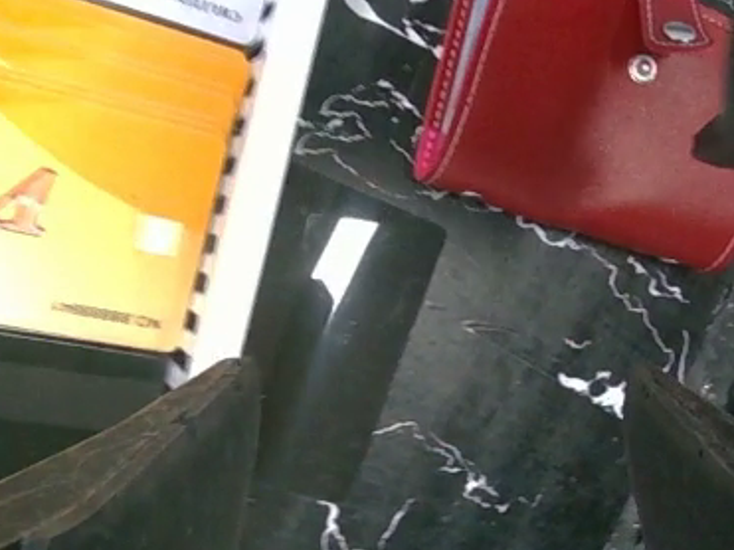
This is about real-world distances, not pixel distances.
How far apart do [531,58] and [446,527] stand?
5.49 inches

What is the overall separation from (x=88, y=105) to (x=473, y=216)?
0.111 m

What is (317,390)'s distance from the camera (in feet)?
0.795

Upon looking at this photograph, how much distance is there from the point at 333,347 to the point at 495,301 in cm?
5.1

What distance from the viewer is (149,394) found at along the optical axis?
21.2 cm

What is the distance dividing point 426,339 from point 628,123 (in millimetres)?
87

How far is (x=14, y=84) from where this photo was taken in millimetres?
194

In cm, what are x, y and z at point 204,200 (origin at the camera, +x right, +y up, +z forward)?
(-3.8, 1.8, 20.7)

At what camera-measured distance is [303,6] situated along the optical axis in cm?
19.4

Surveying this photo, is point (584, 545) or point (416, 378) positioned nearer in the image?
point (416, 378)

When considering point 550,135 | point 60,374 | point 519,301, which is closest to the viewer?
point 60,374

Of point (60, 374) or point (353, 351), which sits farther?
point (353, 351)

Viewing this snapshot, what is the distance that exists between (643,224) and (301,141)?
10.5 cm

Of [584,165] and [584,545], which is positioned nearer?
[584,165]

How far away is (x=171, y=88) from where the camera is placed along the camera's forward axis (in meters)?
0.203

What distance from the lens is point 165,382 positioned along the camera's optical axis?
0.212m

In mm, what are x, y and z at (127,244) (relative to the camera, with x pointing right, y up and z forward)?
(-55, 7, 204)

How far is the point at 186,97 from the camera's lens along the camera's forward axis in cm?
20.4

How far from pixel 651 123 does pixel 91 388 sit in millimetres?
170

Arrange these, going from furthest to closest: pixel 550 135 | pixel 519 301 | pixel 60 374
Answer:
pixel 519 301, pixel 550 135, pixel 60 374

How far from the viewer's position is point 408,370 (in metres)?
0.250

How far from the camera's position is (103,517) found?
86 mm

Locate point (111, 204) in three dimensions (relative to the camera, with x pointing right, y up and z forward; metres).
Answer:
(-0.058, 0.016, 0.202)
